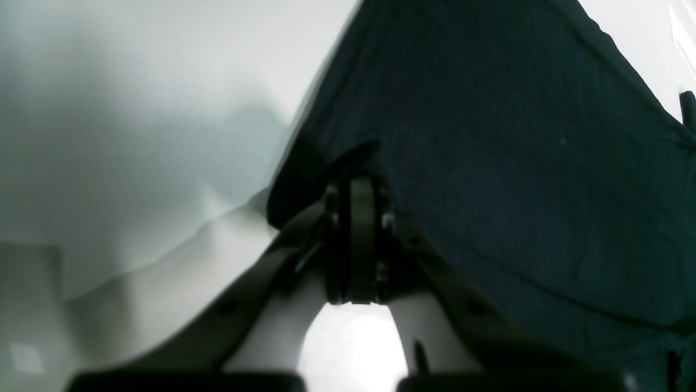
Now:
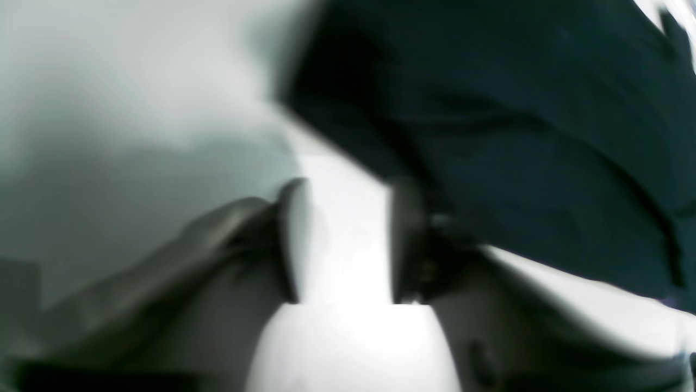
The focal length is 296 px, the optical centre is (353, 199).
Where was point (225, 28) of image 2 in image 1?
[211, 145]
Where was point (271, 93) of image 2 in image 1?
[246, 204]
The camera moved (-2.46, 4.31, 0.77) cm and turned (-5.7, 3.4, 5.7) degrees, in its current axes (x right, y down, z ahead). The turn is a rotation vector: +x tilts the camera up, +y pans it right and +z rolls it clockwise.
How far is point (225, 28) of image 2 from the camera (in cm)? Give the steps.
Same point in image 1: (211, 145)
Lens distortion: small
With the camera's turn undone = (211, 145) rotated by (5.7, -3.4, -5.7) degrees = (179, 128)
Parallax in y = 128 - 28 = 100 px
Pixels from centre = 128 - 199 = -71 px
Depth = (focal length × move down - pixels from centre × move ahead) / parallax = (296 × 4.31 - (-71) × 0.77) / 100 = (1275.76 - (-54.67)) / 100 = 1330.43 / 100 = 13.3 cm
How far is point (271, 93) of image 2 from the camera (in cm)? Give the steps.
Same point in image 1: (246, 204)
Lens distortion: small
With the camera's turn undone = (246, 204) rotated by (5.7, -3.4, -5.7) degrees = (225, 186)
Parallax in y = 186 - 93 = 93 px
Pixels from centre = 186 - 199 = -13 px
Depth = (focal length × move down - pixels from centre × move ahead) / parallax = (296 × 4.31 - (-13) × 0.77) / 93 = (1275.76 - (-10.01)) / 93 = 1285.77 / 93 = 13.8 cm
